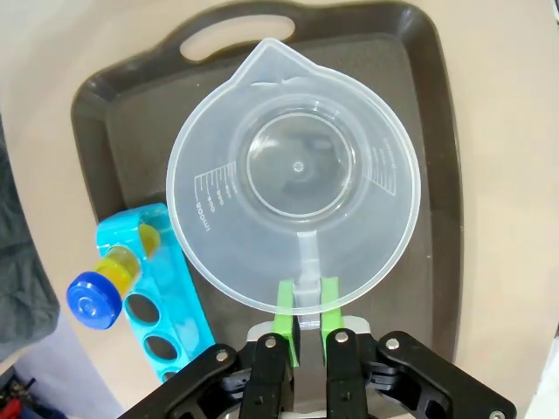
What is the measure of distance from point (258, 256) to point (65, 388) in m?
2.444

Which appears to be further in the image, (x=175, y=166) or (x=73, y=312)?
(x=73, y=312)

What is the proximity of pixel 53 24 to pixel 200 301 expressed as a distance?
0.308 meters

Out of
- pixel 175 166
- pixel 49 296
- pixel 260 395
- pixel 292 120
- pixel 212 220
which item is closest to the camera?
pixel 260 395

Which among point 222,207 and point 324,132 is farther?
point 324,132

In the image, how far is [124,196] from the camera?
0.817ft

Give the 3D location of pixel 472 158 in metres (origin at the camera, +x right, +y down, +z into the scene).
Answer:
(0.163, -0.048, 0.234)

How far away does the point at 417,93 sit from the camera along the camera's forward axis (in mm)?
218

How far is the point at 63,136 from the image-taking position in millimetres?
241

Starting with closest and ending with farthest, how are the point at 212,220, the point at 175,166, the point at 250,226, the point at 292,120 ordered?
the point at 175,166 < the point at 212,220 < the point at 250,226 < the point at 292,120

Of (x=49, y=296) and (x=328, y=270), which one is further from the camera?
(x=49, y=296)

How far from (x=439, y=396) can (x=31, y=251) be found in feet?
1.486

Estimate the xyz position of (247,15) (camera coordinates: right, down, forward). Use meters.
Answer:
(-0.022, -0.132, 0.181)

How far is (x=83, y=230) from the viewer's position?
266mm

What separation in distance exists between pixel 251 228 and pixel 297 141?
68 millimetres

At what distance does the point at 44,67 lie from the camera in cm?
22.1

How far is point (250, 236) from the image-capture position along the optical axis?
16.4 centimetres

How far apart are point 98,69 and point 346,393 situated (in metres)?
0.289

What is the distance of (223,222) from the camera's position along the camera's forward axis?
0.148m

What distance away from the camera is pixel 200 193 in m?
0.131

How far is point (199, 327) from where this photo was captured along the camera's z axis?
0.861 feet

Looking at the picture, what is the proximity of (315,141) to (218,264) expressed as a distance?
0.112 meters

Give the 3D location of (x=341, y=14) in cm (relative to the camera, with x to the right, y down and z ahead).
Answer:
(4.2, -14.0, 18.9)
